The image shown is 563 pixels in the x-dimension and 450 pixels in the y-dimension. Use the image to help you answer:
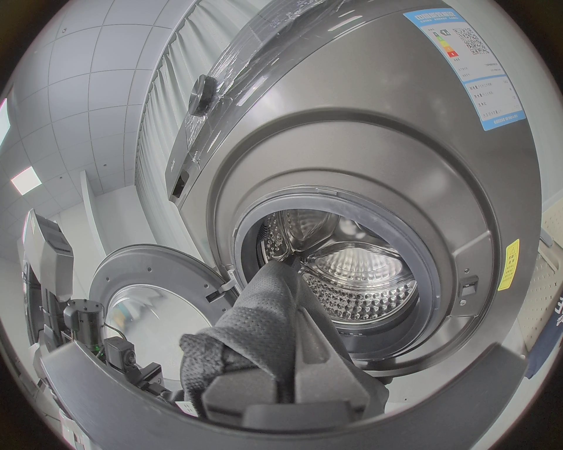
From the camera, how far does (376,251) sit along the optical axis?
415mm

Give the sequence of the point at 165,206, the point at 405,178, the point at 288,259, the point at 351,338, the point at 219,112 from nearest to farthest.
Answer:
1. the point at 405,178
2. the point at 219,112
3. the point at 351,338
4. the point at 288,259
5. the point at 165,206

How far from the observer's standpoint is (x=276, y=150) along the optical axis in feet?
0.492

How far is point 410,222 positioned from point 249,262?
10.60 inches

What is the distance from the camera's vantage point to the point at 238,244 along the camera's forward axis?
0.815 feet

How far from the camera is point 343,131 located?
0.106 m

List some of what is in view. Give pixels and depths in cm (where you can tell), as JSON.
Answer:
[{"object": "drum", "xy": [346, 276], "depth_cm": 48.0}, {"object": "cloth", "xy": [258, 329]}]

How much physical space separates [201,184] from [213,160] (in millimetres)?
62

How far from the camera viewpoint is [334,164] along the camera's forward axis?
0.413 feet

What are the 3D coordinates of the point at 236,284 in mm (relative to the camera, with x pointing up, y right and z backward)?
(-136, -103, -326)

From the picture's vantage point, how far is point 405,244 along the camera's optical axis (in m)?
0.109

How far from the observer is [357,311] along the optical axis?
1.208ft

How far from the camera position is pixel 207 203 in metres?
0.254

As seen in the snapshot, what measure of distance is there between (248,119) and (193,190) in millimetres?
186

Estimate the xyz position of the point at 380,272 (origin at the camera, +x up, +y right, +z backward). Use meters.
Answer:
(-0.148, 0.305, -0.410)

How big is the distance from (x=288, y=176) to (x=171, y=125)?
1701 millimetres

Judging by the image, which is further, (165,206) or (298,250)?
(165,206)

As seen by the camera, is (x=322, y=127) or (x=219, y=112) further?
(x=219, y=112)
